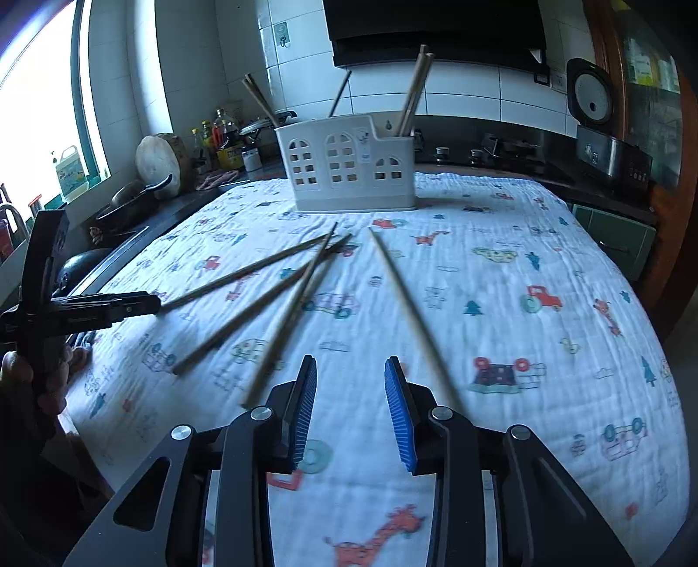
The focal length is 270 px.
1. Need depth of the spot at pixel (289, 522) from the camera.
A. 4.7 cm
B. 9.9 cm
B.
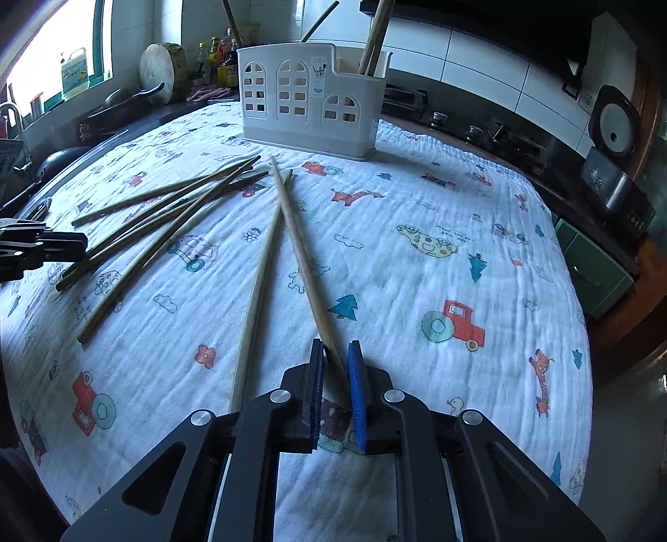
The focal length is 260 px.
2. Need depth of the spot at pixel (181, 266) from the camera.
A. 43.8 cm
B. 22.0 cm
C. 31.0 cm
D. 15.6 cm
D.
